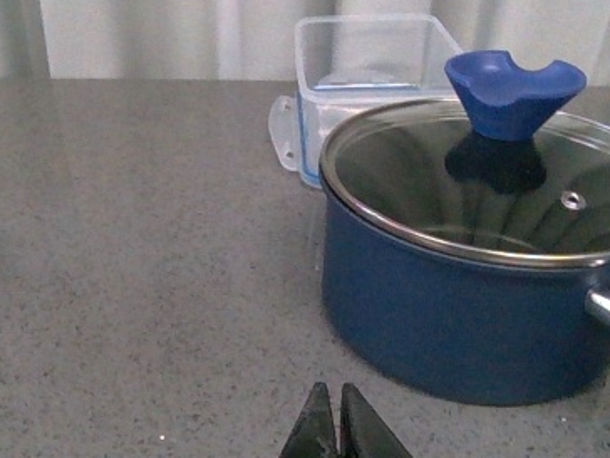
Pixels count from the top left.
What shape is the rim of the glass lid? Round
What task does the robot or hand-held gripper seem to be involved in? Handling kitchen containers or cookware
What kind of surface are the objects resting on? They are on a grey, speckled surface like a countertop.
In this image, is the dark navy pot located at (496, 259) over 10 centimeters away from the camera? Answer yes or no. yes
